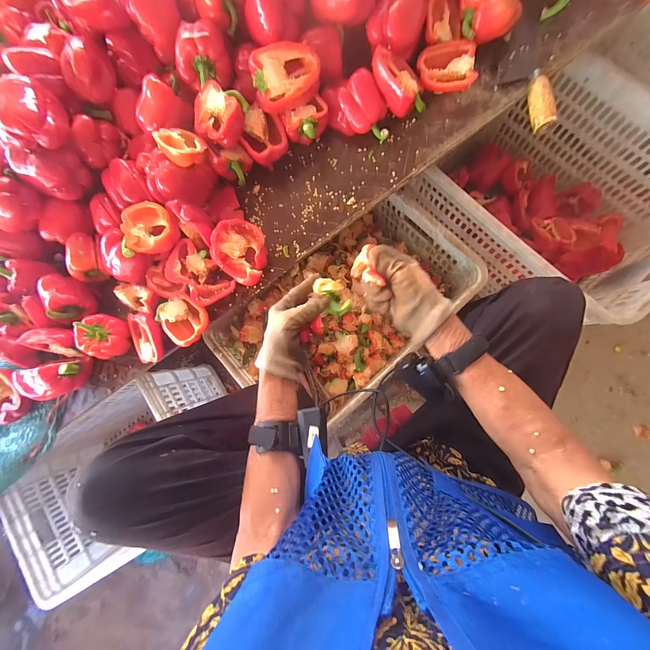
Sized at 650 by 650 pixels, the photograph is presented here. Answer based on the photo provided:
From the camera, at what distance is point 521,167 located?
72.0cm

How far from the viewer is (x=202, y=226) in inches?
19.42

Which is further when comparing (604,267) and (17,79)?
(604,267)

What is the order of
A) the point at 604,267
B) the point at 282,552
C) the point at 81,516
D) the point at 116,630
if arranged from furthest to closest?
the point at 116,630 > the point at 604,267 > the point at 81,516 > the point at 282,552

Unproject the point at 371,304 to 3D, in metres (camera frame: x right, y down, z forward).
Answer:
(0.063, -0.028, 0.378)

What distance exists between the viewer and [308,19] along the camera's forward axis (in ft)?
1.59

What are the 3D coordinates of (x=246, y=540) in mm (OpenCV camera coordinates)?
(-85, 232, 299)

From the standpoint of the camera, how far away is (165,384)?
686mm

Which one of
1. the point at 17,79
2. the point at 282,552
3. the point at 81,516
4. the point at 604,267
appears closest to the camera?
the point at 282,552

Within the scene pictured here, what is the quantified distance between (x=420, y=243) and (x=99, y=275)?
0.68 meters

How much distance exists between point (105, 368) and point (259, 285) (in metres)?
0.36

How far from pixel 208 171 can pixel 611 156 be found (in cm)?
82.8

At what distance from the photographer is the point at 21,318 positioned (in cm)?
53.5

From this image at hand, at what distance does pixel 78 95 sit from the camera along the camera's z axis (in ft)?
1.66

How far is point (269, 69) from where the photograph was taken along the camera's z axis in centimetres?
43.7

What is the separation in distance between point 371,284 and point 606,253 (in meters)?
0.66

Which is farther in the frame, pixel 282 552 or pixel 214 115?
pixel 214 115

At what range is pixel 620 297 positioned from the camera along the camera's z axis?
0.54m

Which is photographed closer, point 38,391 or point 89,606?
point 38,391

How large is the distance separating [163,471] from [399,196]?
606 millimetres

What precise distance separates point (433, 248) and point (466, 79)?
11.10 inches

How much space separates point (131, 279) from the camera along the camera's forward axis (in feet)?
1.76

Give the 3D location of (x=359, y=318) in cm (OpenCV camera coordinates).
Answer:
(7.8, -1.6, 62.2)
